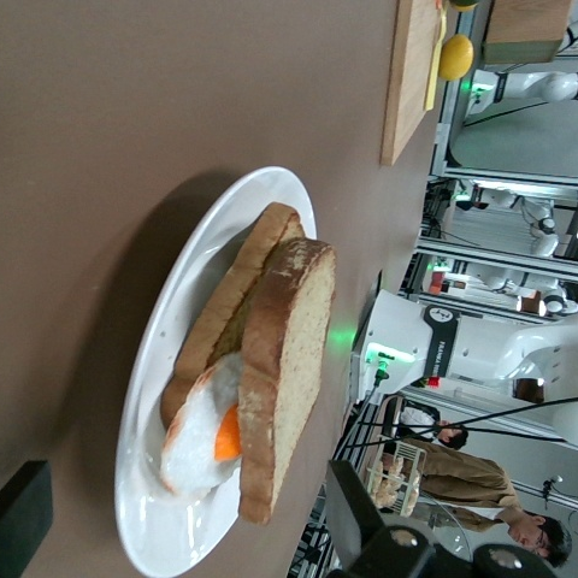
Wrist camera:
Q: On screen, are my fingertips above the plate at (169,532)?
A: yes
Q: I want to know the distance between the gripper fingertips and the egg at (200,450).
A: approx. 8 cm
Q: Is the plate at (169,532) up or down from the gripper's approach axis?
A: down
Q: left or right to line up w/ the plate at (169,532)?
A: left
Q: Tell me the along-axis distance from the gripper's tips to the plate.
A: approx. 7 cm
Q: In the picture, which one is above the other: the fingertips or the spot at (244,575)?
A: the fingertips
